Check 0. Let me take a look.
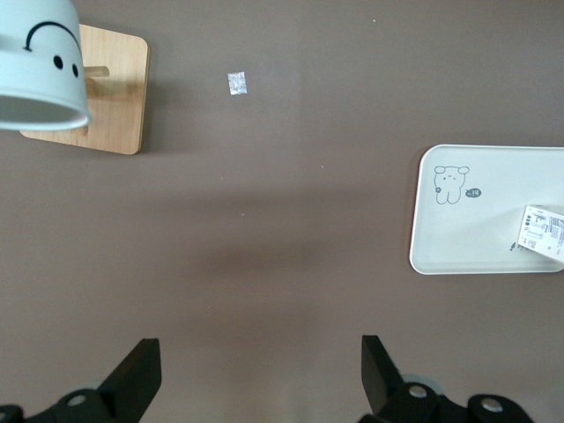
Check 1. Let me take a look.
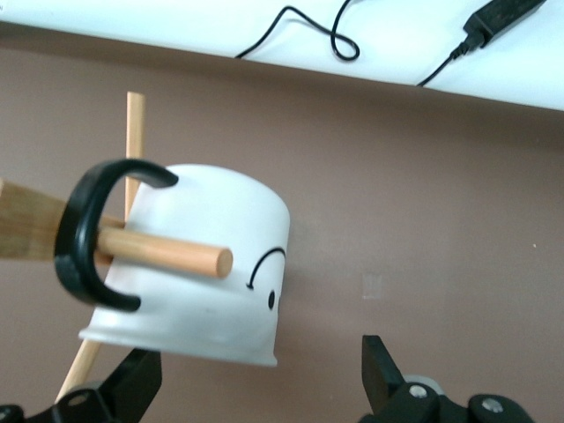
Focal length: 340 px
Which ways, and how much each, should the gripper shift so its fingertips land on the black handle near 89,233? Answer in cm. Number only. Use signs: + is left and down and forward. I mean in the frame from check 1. [5.5, -6.0, -4.5]
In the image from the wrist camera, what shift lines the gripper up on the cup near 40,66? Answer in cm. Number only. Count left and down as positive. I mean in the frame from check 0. [14.6, -15.2]
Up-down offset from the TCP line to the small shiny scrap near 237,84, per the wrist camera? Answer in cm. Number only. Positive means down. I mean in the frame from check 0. -22.1
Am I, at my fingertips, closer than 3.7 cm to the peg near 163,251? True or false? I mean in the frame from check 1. false
